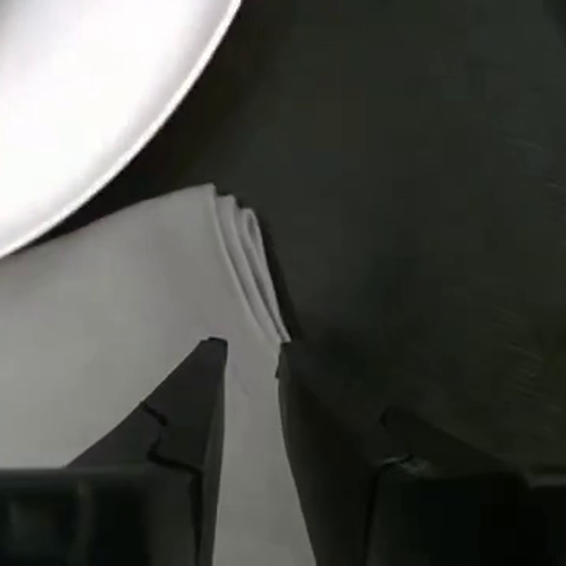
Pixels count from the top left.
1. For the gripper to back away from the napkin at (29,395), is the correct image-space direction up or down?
Up.
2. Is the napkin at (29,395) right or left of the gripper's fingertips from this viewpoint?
Left.
